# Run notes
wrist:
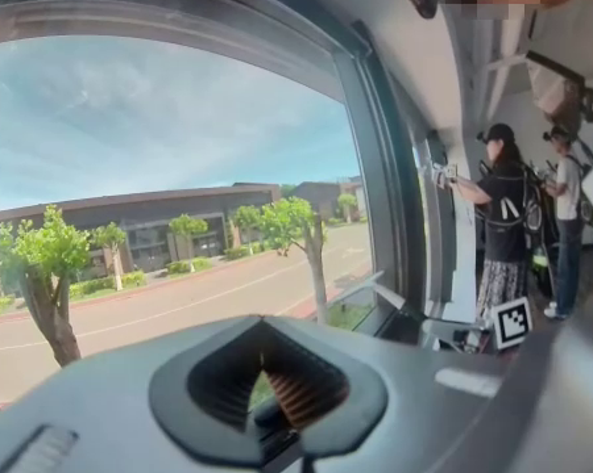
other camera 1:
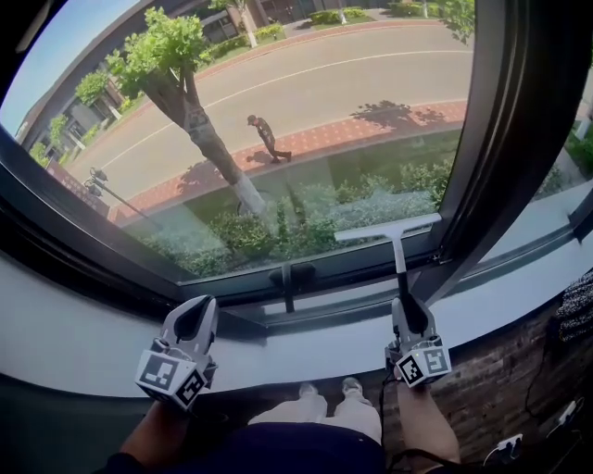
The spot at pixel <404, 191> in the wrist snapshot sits 50.2 cm from the camera.
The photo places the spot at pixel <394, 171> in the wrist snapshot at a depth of 49.4 cm.
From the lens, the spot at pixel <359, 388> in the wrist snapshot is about 4.6 cm away.
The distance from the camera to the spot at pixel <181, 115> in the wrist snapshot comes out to 29.2 cm.
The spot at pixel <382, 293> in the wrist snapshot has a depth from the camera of 42.5 cm.
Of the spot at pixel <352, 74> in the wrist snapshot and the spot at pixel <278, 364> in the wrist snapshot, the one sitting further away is the spot at pixel <352, 74> in the wrist snapshot.
